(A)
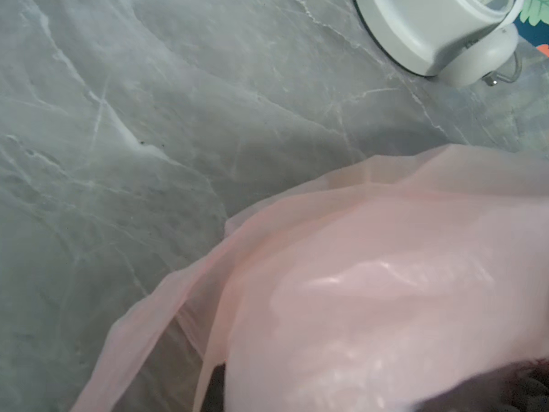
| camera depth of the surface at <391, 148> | 23 centimeters. |
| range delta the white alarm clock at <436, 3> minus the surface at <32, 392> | 13 centimeters. |
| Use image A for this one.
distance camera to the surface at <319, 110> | 20 centimeters. |
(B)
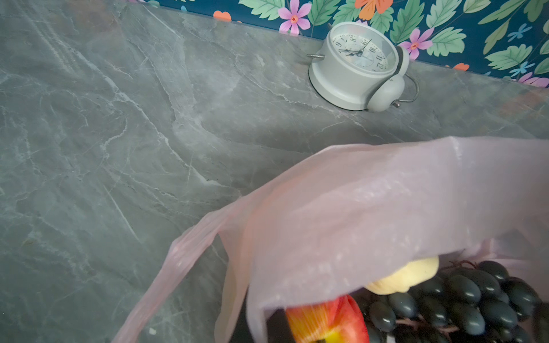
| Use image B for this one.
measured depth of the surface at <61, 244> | 16 centimeters. |
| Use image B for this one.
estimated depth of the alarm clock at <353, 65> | 24 centimeters. |
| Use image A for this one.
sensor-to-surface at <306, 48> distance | 21 centimeters. |
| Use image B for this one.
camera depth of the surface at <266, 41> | 32 centimeters. |
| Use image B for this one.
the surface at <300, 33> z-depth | 37 centimeters. |
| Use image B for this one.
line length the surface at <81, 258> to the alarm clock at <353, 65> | 34 centimeters. |
